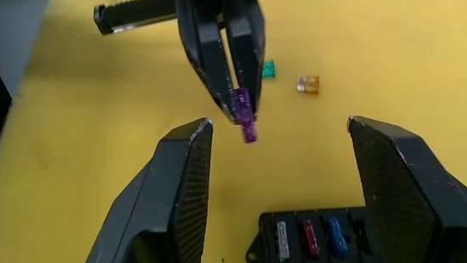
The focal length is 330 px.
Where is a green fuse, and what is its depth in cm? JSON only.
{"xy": [269, 71], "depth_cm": 28.9}
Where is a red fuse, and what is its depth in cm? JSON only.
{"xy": [308, 238], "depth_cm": 18.0}
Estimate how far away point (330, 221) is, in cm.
18.8
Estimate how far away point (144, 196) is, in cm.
6.5
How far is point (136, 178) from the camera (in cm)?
6.9
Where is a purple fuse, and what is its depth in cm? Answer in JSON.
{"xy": [245, 112], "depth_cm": 11.9}
